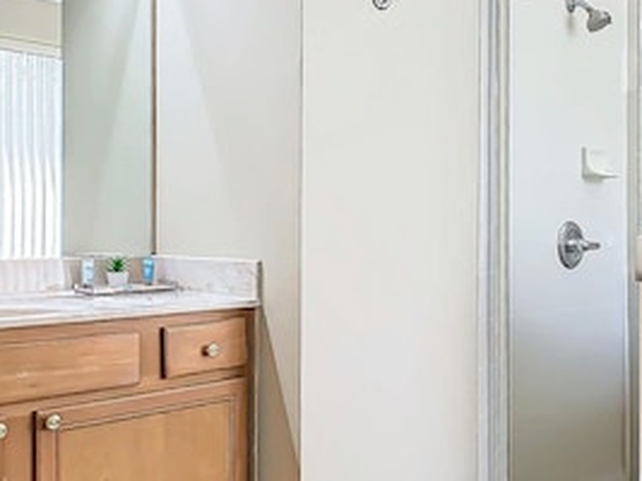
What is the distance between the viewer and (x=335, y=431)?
2.08 metres

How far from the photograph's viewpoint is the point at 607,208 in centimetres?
238

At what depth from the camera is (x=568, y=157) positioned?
2.53m

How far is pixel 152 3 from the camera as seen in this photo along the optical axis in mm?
2436

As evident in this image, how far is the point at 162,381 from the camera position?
1944 mm

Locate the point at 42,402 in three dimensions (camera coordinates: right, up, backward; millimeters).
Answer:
(-588, -342, -1746)

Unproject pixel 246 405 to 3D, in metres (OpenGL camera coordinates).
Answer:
(-0.19, -0.43, -2.11)

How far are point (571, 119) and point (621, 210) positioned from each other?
1.30 ft

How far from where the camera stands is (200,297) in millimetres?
2169

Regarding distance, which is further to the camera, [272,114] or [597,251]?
[597,251]

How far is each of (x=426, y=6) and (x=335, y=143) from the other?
572mm

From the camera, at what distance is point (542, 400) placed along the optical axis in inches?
100

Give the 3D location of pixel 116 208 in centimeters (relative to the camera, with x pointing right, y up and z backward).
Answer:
(-60, 10, -242)

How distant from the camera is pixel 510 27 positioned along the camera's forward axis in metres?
2.51

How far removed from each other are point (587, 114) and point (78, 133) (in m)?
1.56

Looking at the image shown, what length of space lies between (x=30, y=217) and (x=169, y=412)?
0.75 meters

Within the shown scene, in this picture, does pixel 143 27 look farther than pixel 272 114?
Yes

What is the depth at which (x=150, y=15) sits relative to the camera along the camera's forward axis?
7.99ft

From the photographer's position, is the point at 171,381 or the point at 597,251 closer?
the point at 171,381

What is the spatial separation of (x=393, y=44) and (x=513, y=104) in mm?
531

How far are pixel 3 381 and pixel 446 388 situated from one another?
125 centimetres
